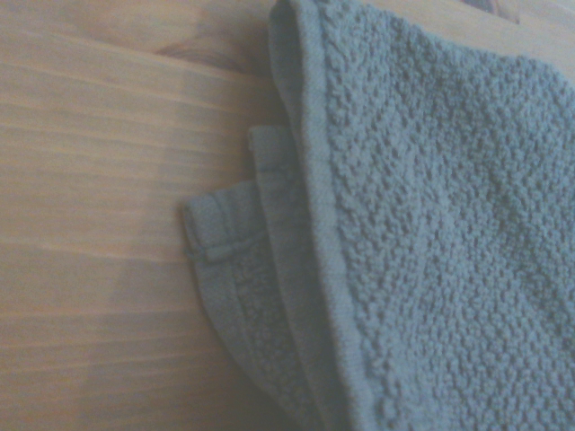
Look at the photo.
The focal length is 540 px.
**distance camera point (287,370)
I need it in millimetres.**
122 mm.

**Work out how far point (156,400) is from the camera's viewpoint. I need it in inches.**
4.8 in.

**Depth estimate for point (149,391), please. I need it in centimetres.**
12.0 cm.

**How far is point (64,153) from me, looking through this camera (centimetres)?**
11.9 cm.

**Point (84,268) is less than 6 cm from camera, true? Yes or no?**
No.

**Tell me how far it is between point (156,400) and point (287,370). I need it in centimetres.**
3.0 cm.

